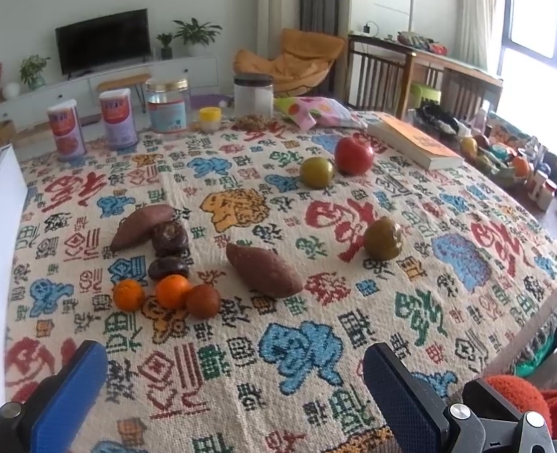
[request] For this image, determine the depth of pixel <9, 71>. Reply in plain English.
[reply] The distance between the lens and pixel <9, 71> is 1831 mm.
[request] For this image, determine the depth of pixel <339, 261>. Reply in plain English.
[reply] The camera sees pixel <339, 261> at a depth of 354 mm.
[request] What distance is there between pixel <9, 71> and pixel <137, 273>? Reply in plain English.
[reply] Pixel <9, 71> and pixel <137, 273> are 3175 mm apart.
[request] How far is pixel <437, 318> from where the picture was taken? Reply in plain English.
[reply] Looking through the camera, pixel <437, 318> is about 296 mm away.
